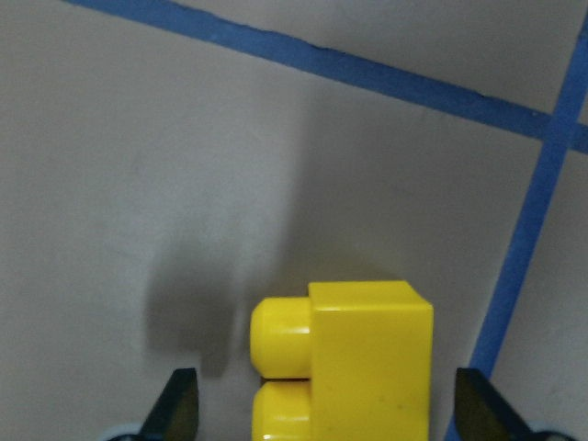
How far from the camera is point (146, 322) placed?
158mm

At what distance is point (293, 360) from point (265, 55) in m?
0.103

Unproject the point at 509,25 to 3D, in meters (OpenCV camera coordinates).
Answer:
(0.076, -0.070, 0.152)

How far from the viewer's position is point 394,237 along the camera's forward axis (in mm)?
159

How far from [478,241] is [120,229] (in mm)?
132

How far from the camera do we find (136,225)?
0.154 meters

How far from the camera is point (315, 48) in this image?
149 mm

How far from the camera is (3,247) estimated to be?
153 mm

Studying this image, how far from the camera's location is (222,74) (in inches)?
5.86

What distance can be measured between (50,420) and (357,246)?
0.440ft

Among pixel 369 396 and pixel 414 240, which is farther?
pixel 414 240

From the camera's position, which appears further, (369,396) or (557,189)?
(557,189)

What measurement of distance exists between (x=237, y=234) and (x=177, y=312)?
37mm

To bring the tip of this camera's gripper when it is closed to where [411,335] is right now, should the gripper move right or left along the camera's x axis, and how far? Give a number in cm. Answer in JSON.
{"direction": "right", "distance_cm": 2.3}

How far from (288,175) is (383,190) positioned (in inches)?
1.40

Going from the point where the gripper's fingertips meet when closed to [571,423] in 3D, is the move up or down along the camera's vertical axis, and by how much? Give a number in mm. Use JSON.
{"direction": "down", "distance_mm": 24}

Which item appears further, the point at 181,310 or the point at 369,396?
the point at 181,310

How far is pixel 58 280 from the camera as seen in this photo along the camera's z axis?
6.11 inches

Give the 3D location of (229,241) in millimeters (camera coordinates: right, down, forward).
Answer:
(-25, 7, 156)

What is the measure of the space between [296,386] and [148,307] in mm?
61

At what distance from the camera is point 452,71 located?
0.153 m

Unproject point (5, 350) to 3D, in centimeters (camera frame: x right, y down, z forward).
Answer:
(-10.8, 4.8, 15.7)

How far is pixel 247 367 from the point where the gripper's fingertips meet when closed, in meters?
0.031

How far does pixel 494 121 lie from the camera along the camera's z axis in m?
0.155

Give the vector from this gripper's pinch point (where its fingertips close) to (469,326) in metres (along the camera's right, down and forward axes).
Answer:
(0.055, -0.017, 0.005)
